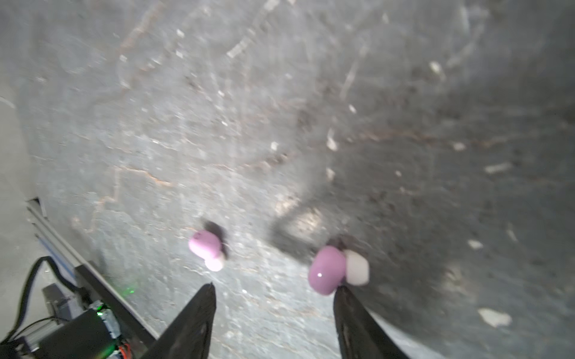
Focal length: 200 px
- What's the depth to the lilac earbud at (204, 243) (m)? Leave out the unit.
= 0.129
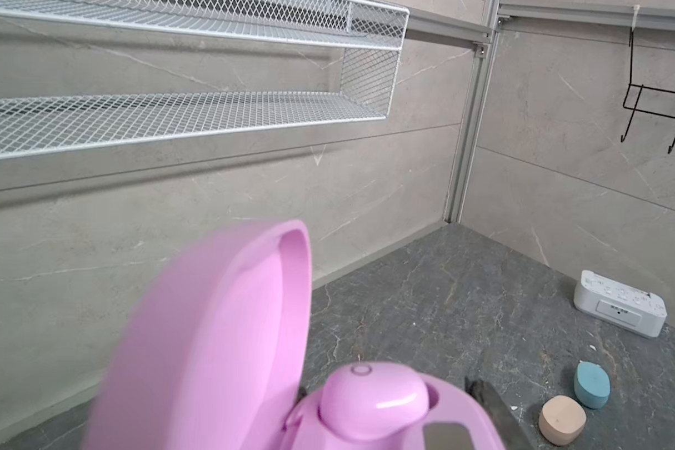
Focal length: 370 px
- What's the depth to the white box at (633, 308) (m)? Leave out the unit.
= 0.640
